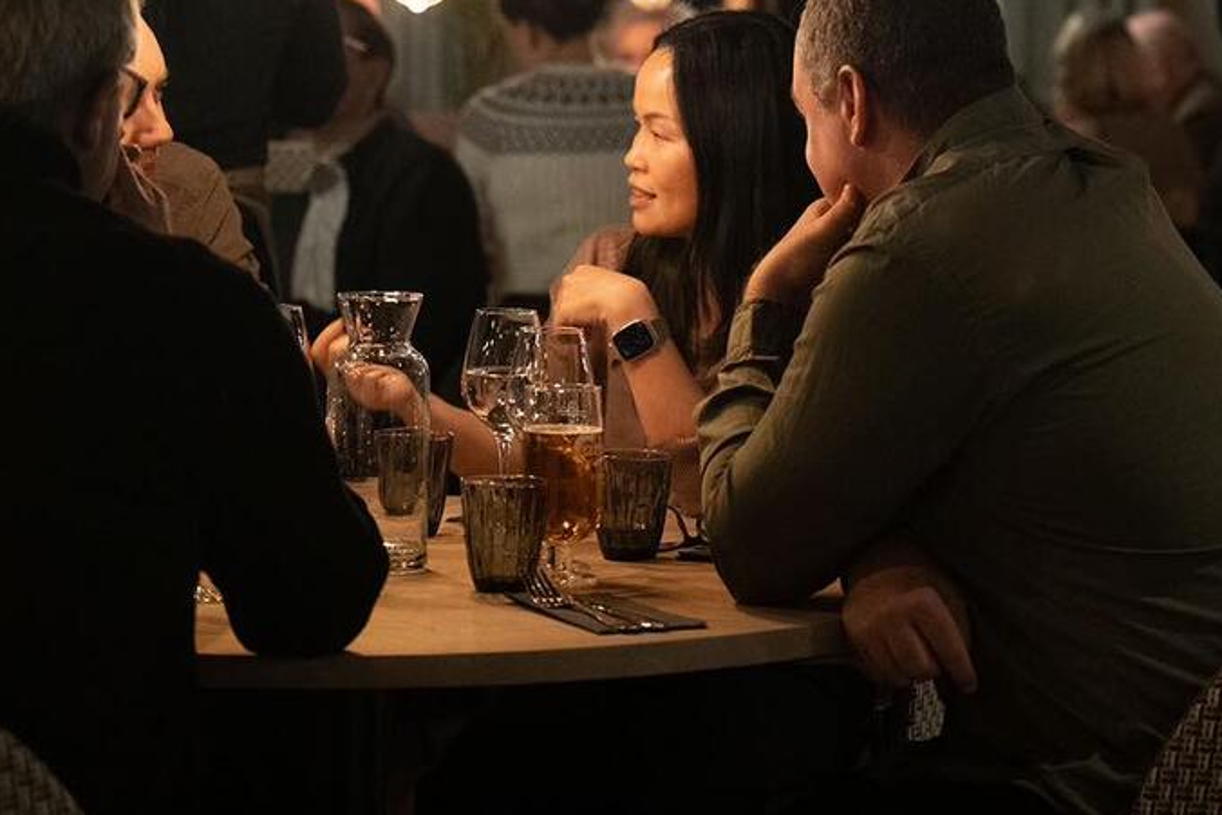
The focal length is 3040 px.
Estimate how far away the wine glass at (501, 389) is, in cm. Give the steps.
Edge pixels: (535, 311), (500, 472)
Actual size ≈ 18.6 cm
Size in pixels = √((535 − 500)² + (472 − 311)²) = 165 px
Distance = focal length × actual size / size in pixels = 3040 × 18.6 / 165 = 342.7 cm
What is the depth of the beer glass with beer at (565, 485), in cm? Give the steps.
Edge pixels: (563, 383), (563, 590)
Actual size ≈ 22.1 cm
Size in pixels = 590 − 383 = 207 px
Distance = focal length × actual size / size in pixels = 3040 × 22.1 / 207 = 324.6 cm
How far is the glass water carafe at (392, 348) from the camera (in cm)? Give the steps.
Edge pixels: (372, 290), (372, 483)
Actual size ≈ 21.0 cm
Size in pixels = 483 − 290 = 193 px
Distance = focal length × actual size / size in pixels = 3040 × 21.0 / 193 = 330.8 cm
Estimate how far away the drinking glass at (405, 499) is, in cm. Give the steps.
Edge pixels: (401, 427), (401, 573)
Actual size ≈ 15.6 cm
Size in pixels = 573 − 427 = 146 px
Distance = focal length × actual size / size in pixels = 3040 × 15.6 / 146 = 324.8 cm
